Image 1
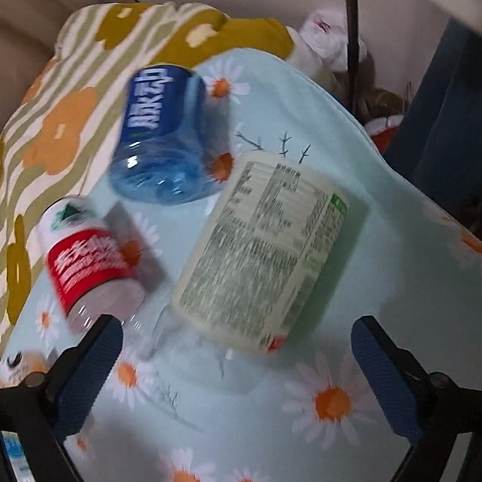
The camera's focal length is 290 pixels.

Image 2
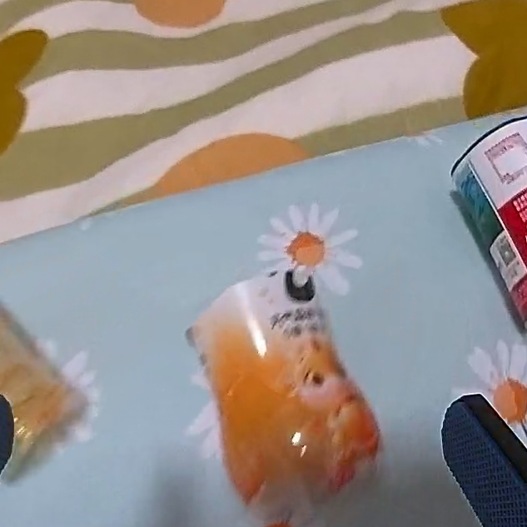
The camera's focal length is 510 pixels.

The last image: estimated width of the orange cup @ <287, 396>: 0.050 m.
